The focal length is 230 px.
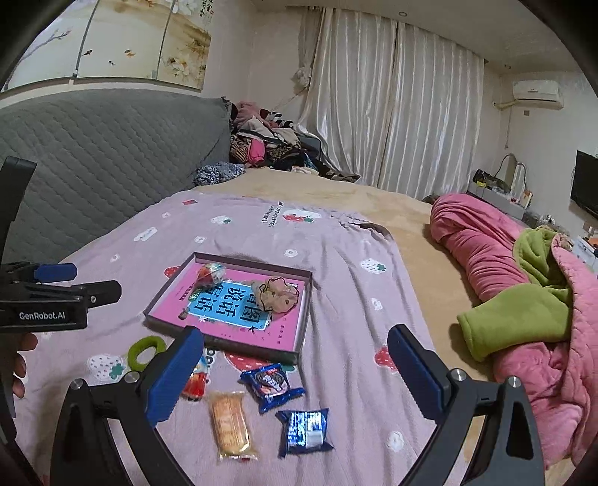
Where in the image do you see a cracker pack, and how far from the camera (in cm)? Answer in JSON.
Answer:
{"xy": [230, 424], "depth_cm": 22.4}

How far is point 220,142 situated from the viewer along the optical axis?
4.898 ft

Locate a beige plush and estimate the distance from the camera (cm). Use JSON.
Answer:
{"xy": [279, 295], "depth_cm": 44.8}

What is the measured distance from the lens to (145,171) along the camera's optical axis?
0.840 metres

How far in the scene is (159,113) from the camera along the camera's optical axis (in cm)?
83.8

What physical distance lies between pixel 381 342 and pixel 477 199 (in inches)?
30.31

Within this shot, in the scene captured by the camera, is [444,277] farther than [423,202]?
No

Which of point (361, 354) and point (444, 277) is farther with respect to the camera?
point (444, 277)

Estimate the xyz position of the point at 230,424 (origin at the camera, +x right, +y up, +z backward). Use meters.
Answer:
(-0.082, -0.203, -0.225)

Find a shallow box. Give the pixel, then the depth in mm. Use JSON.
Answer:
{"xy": [305, 322], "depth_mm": 422}

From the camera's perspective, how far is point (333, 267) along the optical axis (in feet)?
1.939

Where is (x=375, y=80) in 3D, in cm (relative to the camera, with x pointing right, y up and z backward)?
(88.7, 205.4, -189.5)

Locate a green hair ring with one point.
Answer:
[144, 351]

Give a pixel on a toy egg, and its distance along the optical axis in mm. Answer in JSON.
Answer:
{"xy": [211, 275], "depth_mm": 467}

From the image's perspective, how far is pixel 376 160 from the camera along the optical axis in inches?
94.45

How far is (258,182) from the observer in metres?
1.323

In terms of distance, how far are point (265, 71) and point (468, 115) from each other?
260.8 centimetres

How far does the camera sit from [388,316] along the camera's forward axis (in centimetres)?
46.3

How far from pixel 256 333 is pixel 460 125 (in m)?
3.204

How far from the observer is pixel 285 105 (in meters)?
2.272

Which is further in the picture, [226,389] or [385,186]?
[385,186]

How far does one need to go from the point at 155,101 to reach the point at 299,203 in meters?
0.966
